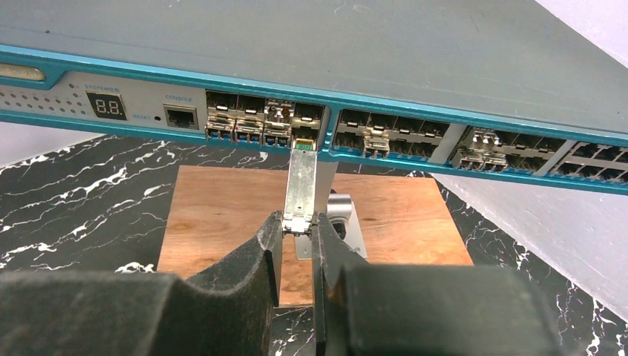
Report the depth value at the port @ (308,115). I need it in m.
0.164 meters
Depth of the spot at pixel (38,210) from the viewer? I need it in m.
0.416 meters
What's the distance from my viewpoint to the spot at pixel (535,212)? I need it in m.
0.521 meters
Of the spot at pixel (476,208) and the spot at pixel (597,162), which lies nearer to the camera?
The spot at pixel (597,162)
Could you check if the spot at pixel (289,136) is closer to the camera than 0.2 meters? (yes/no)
Yes
